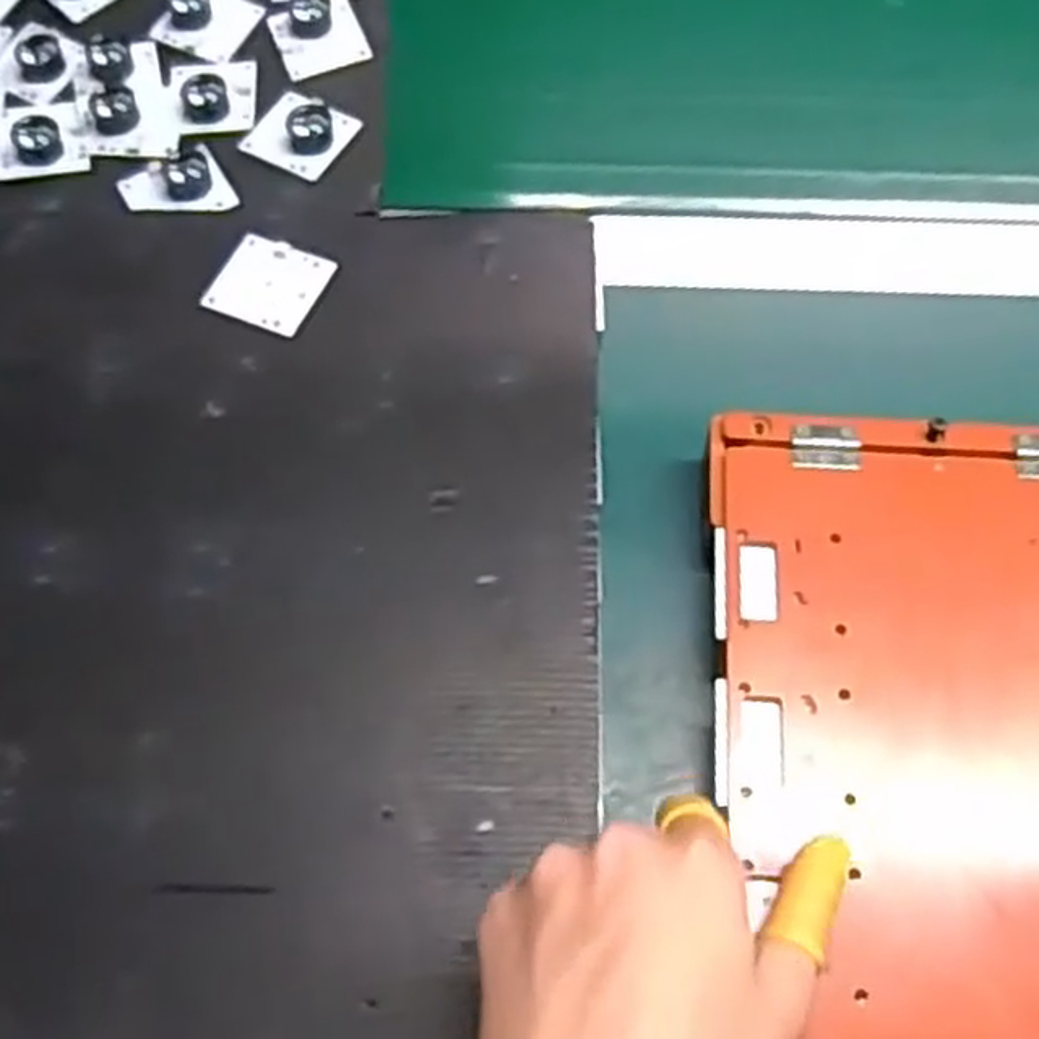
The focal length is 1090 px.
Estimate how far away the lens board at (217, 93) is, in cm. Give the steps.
Opposite edges: (167, 96), (256, 96)
Actual span: about 4.6 cm
Span in the image = 256 - 167 = 89 px
Depth = focal length * actual span / span in the image = 1090 * 4.6 / 89 = 56.3 cm
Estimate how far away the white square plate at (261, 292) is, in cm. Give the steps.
Opposite edges: (222, 266), (316, 303)
Actual span: about 4.7 cm
Span in the image = sqrt((316 - 222)^2 + (303 - 266)^2) = 101 px
Depth = focal length * actual span / span in the image = 1090 * 4.7 / 101 = 50.7 cm
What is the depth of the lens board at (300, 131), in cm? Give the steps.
Opposite edges: (238, 148), (363, 124)
Actual span: about 6.4 cm
Span in the image = sqrt((363 - 238)^2 + (148 - 124)^2) = 127 px
Depth = focal length * actual span / span in the image = 1090 * 6.4 / 127 = 54.9 cm
